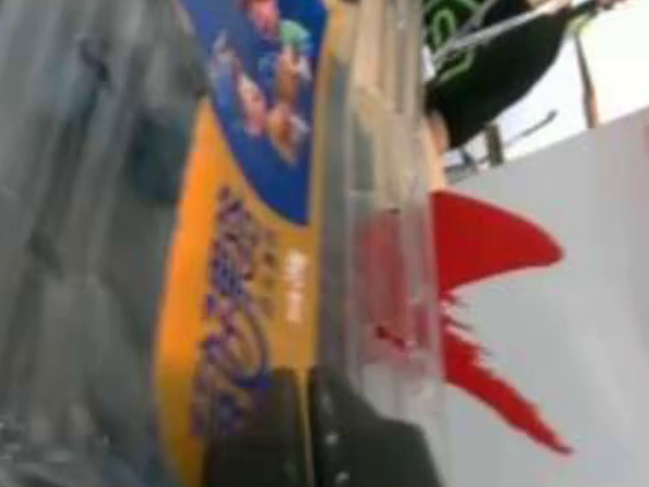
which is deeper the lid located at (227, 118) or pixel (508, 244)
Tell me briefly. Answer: Pixel (508, 244), by depth.
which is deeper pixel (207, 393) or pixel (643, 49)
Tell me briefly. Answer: Pixel (643, 49), by depth.
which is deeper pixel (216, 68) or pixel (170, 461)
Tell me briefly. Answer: Pixel (216, 68), by depth.
